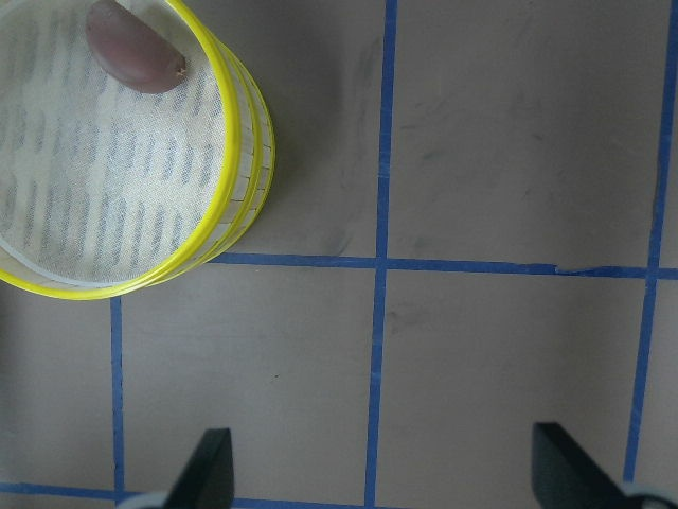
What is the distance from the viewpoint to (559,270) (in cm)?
43.1

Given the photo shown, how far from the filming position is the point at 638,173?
418 mm

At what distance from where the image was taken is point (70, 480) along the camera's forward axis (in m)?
0.480

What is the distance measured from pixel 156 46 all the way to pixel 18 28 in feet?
0.351

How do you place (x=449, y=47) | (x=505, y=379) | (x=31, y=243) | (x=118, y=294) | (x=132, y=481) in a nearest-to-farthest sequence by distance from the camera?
(x=118, y=294) → (x=31, y=243) → (x=449, y=47) → (x=505, y=379) → (x=132, y=481)

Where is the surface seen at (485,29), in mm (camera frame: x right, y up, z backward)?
(118, 186, -410)

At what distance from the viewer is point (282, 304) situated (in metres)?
0.447

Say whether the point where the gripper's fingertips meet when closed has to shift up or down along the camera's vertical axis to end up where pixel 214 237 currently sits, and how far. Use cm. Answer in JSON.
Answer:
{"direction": "up", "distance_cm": 7.0}

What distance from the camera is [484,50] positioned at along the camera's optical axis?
0.412 meters

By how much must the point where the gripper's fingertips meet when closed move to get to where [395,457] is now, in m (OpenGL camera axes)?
(0.036, -0.133, -0.299)

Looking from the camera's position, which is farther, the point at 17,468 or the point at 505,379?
the point at 17,468

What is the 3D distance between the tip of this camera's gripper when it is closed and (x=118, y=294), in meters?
0.232

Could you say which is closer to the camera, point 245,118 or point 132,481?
point 245,118

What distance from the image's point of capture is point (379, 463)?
46.1 centimetres

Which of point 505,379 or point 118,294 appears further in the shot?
point 505,379

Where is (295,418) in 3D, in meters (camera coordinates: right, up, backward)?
(-0.047, -0.157, -0.460)

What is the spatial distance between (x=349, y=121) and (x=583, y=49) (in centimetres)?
20.4

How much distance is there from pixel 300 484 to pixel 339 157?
30.9 cm

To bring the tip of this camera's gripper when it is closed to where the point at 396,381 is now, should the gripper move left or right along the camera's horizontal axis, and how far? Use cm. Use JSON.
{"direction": "right", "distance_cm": 3.6}

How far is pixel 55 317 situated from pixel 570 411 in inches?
19.12

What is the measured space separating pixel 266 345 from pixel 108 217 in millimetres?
178

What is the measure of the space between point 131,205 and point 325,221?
0.160 metres

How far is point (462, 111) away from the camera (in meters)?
0.419

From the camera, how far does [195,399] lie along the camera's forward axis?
1.517ft

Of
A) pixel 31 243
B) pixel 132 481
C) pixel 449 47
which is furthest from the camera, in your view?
pixel 132 481

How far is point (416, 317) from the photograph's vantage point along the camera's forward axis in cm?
44.2

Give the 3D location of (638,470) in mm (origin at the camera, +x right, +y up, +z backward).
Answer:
(271, -202, -449)
